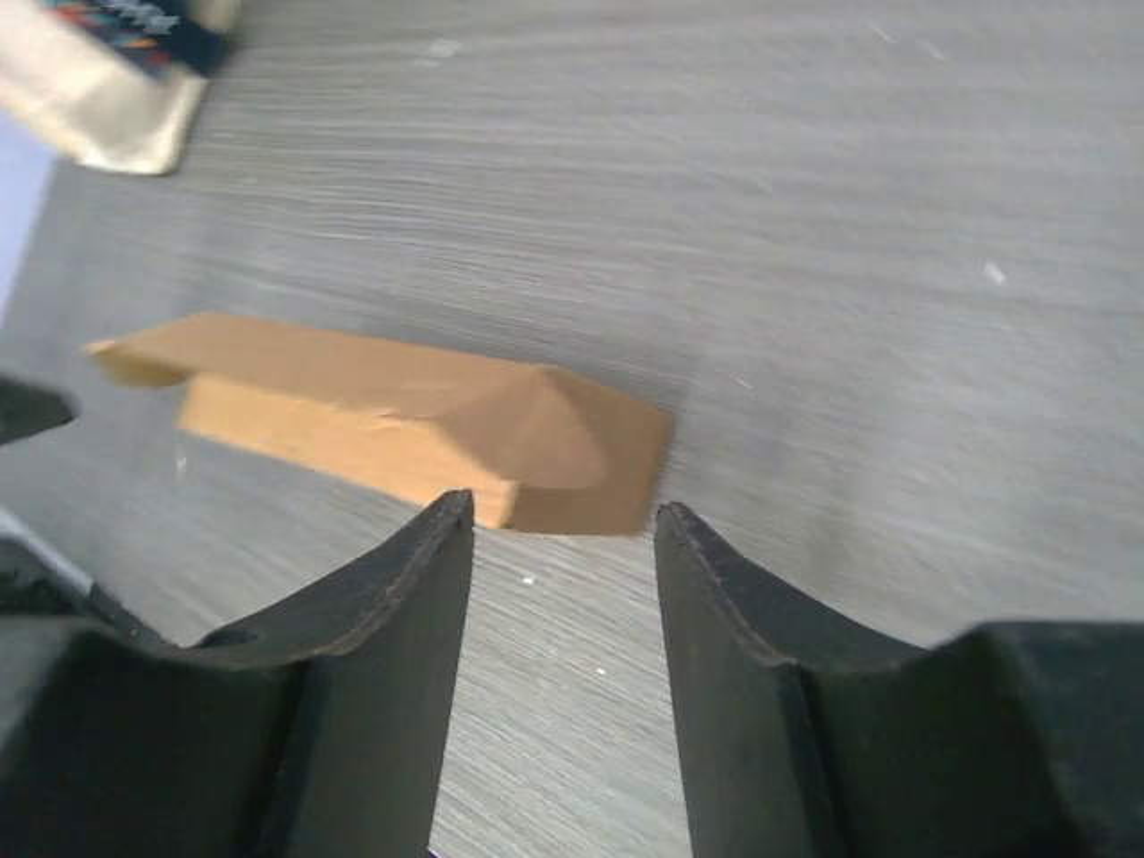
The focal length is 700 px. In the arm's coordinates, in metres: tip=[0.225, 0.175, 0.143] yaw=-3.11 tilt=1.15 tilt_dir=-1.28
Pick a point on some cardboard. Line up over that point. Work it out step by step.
Cardboard: at (558, 454)
Spot straight below the gripper: (744, 540)
Error right in the picture ≈ -0.030 m
Error up in the picture ≈ 0.023 m
Picture right, in the arm's axes = (cos(yaw), sin(yaw)) = (cos(-3.11), sin(-3.11)) = (-1.000, -0.032)
Picture up, in the arm's axes = (-sin(yaw), cos(yaw)) = (0.032, -1.000)
Move = error right × picture right + error up × picture up = -0.030 × (-1.000, -0.032) + 0.023 × (0.032, -1.000) = (0.031, -0.022) m
Target = tip + move = (0.225, 0.175) + (0.031, -0.022) = (0.256, 0.153) m
Length of the move = √(0.031² + (-0.022)²) = 0.038 m
Already lined up (within 0.02 m)? 0.038 ≥ 0.02, so no
